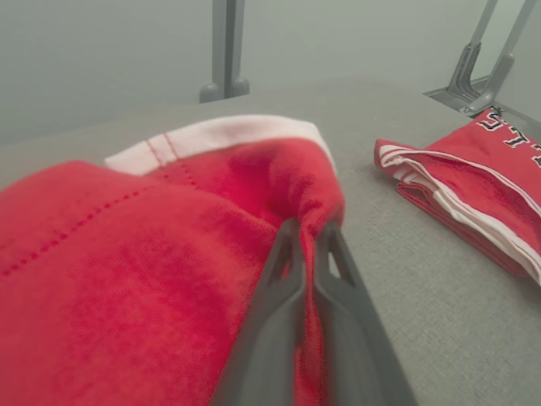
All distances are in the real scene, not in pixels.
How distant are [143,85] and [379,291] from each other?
22.95 inches

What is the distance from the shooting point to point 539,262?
23.6 centimetres

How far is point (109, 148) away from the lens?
34.0cm

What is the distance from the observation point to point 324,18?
0.829 meters

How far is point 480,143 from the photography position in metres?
0.340

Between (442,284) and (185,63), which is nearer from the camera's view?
(442,284)

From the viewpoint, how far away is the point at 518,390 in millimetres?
211

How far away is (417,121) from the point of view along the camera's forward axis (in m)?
0.480

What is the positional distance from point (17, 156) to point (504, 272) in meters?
0.402

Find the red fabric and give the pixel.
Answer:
(53,293)

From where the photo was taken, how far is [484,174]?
293 millimetres

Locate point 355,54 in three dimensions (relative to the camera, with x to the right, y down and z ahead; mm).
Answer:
(216, -382, 964)

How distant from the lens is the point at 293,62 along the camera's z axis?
85.3cm

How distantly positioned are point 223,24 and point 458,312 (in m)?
0.637

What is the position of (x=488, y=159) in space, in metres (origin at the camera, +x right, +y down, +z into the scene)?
(0.194, -0.039, 0.320)

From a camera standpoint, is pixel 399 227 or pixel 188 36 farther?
pixel 188 36

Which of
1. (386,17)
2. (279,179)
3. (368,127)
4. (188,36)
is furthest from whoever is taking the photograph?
(386,17)

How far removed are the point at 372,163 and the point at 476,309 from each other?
17.5 cm
